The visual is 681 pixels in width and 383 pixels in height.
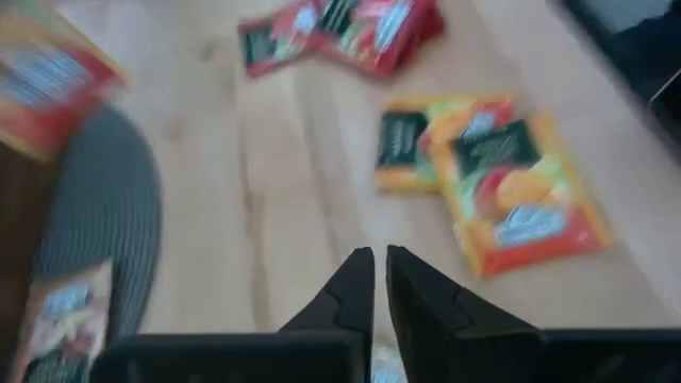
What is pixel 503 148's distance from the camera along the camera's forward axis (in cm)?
18.2

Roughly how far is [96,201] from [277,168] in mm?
142

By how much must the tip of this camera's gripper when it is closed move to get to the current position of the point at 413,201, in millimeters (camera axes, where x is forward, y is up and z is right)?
(82, 16, 29)

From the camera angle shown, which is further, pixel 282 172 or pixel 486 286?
pixel 282 172

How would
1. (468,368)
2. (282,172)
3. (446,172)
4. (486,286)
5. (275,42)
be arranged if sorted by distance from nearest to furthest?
(468,368) → (486,286) → (446,172) → (282,172) → (275,42)

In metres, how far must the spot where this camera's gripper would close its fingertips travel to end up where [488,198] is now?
0.093

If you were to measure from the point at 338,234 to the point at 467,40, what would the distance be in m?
0.157

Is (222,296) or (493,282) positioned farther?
(222,296)

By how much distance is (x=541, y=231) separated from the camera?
0.164 meters

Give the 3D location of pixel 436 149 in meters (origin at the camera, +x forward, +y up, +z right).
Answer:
(0.193, 0.026, 0.052)

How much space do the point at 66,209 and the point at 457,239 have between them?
0.274m

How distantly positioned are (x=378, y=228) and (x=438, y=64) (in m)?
0.120

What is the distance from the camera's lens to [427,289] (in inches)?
2.88

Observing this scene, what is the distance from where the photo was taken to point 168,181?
9.52 inches

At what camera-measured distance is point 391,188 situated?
0.198 metres

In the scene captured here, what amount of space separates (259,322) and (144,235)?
0.105 metres

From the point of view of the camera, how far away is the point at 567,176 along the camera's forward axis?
17.1cm

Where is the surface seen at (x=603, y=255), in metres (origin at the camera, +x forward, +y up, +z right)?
(0.158, -0.028, 0.121)

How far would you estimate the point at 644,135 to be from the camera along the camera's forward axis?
0.581 ft

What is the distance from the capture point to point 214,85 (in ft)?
0.899

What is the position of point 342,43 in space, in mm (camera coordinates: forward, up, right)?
(242, 108, -1)

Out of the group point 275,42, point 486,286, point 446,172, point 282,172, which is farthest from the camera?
point 275,42

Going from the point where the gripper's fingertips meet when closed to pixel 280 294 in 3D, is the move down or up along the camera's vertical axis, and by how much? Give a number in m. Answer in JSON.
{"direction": "down", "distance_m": 0.035}

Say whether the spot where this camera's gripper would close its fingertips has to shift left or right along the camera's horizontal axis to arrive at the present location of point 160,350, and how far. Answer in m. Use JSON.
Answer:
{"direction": "left", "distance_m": 0.029}

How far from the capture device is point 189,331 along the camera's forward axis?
19.2cm

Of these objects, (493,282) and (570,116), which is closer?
(493,282)

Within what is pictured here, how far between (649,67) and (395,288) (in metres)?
0.210
